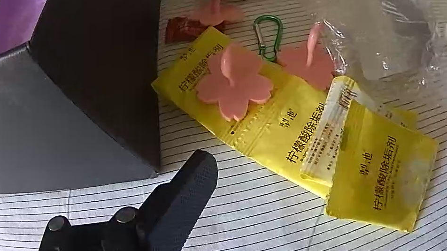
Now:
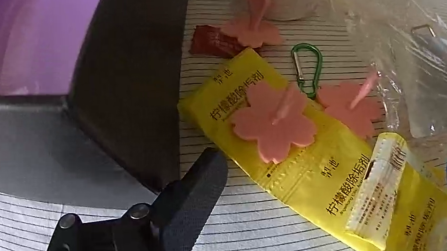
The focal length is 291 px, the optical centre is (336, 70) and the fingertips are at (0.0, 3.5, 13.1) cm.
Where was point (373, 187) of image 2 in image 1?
[322, 128]
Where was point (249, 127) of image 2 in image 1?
[211, 91]
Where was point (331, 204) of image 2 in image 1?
[291, 153]
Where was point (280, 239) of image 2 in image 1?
[250, 192]
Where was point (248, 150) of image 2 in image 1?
[212, 112]
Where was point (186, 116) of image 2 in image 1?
[161, 94]
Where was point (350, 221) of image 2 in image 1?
[303, 164]
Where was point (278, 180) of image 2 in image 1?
[241, 136]
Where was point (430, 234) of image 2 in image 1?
[398, 176]
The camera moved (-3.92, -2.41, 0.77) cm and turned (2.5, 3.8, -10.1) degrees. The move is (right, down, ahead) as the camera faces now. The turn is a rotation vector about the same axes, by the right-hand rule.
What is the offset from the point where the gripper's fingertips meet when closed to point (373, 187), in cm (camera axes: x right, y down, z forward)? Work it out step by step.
Match in image 1: (322, 128)
Lens distortion: small
With the camera's turn undone = (322, 128) rotated by (-2.5, -3.8, 10.1) degrees = (291, 137)
Parallax in x = 291 - 373 = -82 px
Pixels from centre = 291 - 336 = -45 px
Depth = (focal length * move right - pixels from centre * move ahead) / parallax = (291 * (-3.92) - (-45) * 0.77) / (-82) = (-1140.72 - (-34.65)) / (-82) = -1106.07 / (-82) = 13.5 cm
Right of the camera ~ 1.8 cm
Down from the camera ~ 5.8 cm
Offset = (right, down, depth) - fingertips = (1.8, 5.8, 13.5) - (0.0, 3.5, 13.1) = (1.8, 2.3, 0.4) cm
Would closing now pinch that exact spot? no
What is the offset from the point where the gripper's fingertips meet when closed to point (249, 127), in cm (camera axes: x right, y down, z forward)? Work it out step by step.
Match in image 1: (211, 91)
Lens distortion: too large to triangulate
Estimated depth ~ 14.3 cm
Right of the camera ~ -4.5 cm
Down from the camera ~ 2.9 cm
Offset = (right, down, depth) - fingertips = (-4.5, 2.9, 14.3) - (0.0, 3.5, 13.1) = (-4.5, -0.6, 1.2) cm
Would closing now pinch that exact spot? maybe
